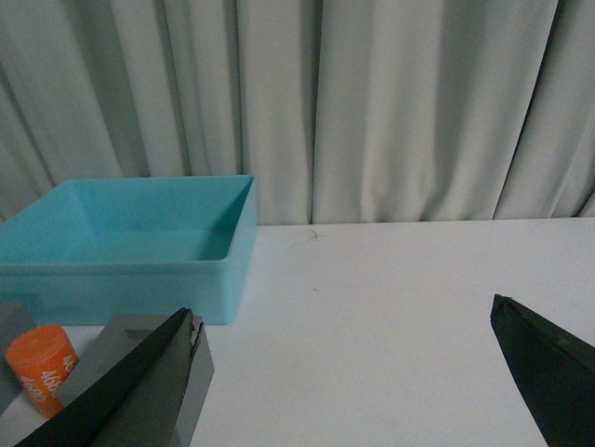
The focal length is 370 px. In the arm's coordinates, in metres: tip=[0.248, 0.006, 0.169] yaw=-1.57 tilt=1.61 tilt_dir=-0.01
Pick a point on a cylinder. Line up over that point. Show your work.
Cylinder: at (42, 368)
Where the gripper would land: below the image
Error right in the image ≈ -0.235 m
Error up in the image ≈ 0.147 m
Image right, in the arm's axes = (cos(yaw), sin(yaw)) = (cos(-1.57), sin(-1.57)) = (0.001, -1.000)
Image up, in the arm's axes = (-sin(yaw), cos(yaw)) = (1.000, 0.001)
Move = error right * image right + error up * image up = -0.235 * (0.001, -1.000) + 0.147 * (1.000, 0.001) = (0.147, 0.235) m
New position = tip + move = (0.248, 0.006) + (0.147, 0.235) = (0.395, 0.241) m
Distance to move = sqrt(0.147^2 + 0.235^2) = 0.277 m
Lined up before moving (within 0.02 m)? 0.277 >= 0.02, so no
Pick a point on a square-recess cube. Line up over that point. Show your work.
Square-recess cube: at (192, 396)
Where the gripper would land: below the image
Error right in the image ≈ -0.112 m
Error up in the image ≈ 0.152 m
Image right, in the arm's axes = (cos(yaw), sin(yaw)) = (cos(-1.57), sin(-1.57)) = (0.001, -1.000)
Image up, in the arm's axes = (-sin(yaw), cos(yaw)) = (1.000, 0.001)
Move = error right * image right + error up * image up = -0.112 * (0.001, -1.000) + 0.152 * (1.000, 0.001) = (0.152, 0.112) m
New position = tip + move = (0.248, 0.006) + (0.152, 0.112) = (0.400, 0.118) m
Distance to move = sqrt(0.152^2 + 0.112^2) = 0.189 m
Lined up before moving (within 0.02 m)? 0.189 >= 0.02, so no
